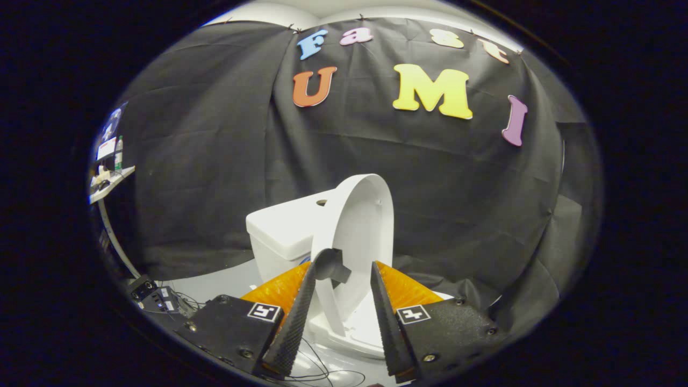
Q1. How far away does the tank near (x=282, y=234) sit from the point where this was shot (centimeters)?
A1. It's 23.3 centimeters away.

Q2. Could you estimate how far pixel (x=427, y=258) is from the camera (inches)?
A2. Its depth is about 37.4 inches.

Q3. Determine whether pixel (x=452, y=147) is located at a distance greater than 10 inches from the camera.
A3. Yes.

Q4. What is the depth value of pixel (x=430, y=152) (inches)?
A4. The depth is 30.7 inches.

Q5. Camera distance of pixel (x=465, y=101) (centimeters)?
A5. Maybe 57.4 centimeters.

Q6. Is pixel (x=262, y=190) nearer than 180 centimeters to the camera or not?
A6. Yes.

